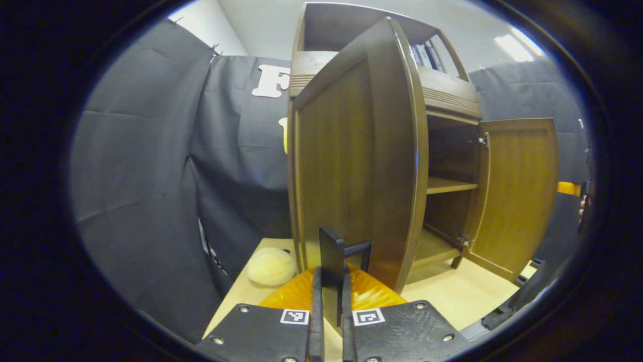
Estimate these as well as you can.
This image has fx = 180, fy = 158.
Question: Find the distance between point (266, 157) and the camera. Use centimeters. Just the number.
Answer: 90.0

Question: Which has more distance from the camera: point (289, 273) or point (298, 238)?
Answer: point (289, 273)

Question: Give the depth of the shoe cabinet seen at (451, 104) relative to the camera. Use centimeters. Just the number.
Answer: 35.5

